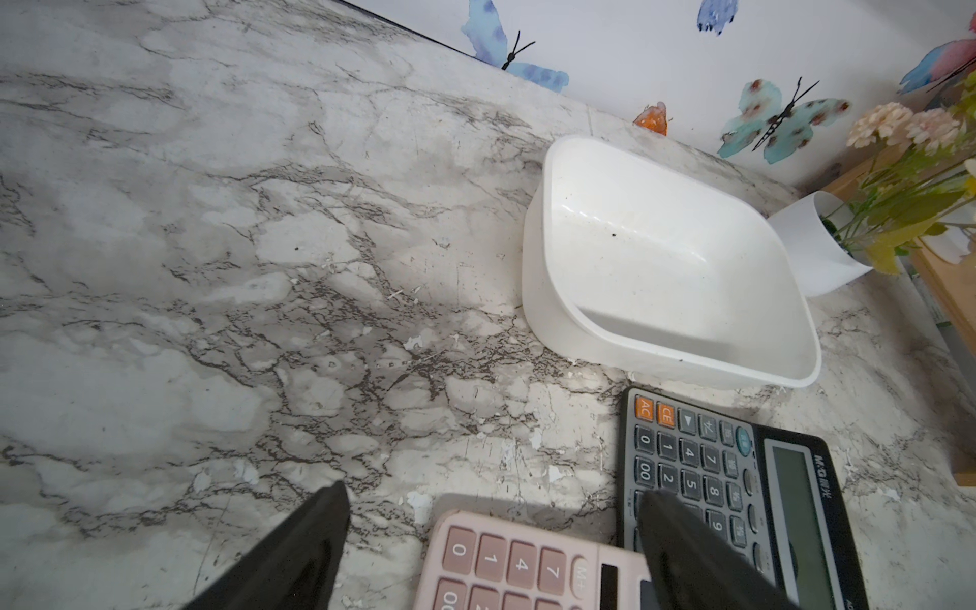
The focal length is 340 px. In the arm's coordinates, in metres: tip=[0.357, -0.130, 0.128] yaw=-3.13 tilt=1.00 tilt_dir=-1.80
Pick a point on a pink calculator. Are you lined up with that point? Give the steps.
Pink calculator: pixel (496, 564)
Where the gripper would land, going straight down: (417, 503)
Error right in the picture ≈ 0.043 m
Error up in the picture ≈ -0.026 m
Picture right, in the arm's axes = (cos(yaw), sin(yaw)) = (cos(-3.13), sin(-3.13)) = (-1.000, -0.012)
Picture up, in the arm's axes = (-sin(yaw), cos(yaw)) = (0.012, -1.000)
Move = error right × picture right + error up × picture up = 0.043 × (-1.000, -0.012) + (-0.026) × (0.012, -1.000) = (-0.043, 0.025) m
Target = tip + move = (0.357, -0.130) + (-0.043, 0.025) = (0.314, -0.105) m
Distance to move = √((-0.043)² + 0.025²) = 0.050 m
Lined up (within 0.02 m)? 0.050 ≥ 0.02, so no
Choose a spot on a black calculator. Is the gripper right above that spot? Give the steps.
Black calculator: pixel (754, 477)
Where the gripper would land, going straight down: (417, 503)
Error right in the picture ≈ 0.241 m
Error up in the picture ≈ 0.016 m
Picture right, in the arm's axes = (cos(yaw), sin(yaw)) = (cos(-3.13), sin(-3.13)) = (-1.000, -0.012)
Picture up, in the arm's axes = (-sin(yaw), cos(yaw)) = (0.012, -1.000)
Move = error right × picture right + error up × picture up = 0.241 × (-1.000, -0.012) + 0.016 × (0.012, -1.000) = (-0.241, -0.019) m
Target = tip + move = (0.357, -0.130) + (-0.241, -0.019) = (0.116, -0.149) m
Distance to move = √((-0.241)² + (-0.019)²) = 0.242 m
Lined up (within 0.02 m)? 0.242 ≥ 0.02, so no
